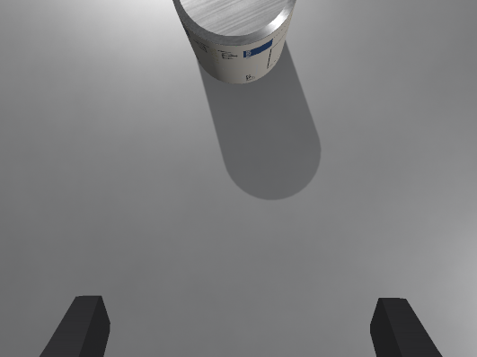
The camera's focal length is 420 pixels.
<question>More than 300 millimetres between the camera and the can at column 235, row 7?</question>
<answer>No.</answer>
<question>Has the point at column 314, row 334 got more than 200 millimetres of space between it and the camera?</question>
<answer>Yes.</answer>
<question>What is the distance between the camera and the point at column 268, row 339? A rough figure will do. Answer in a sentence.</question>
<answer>The distance between the lens and the point at column 268, row 339 is 342 millimetres.</answer>
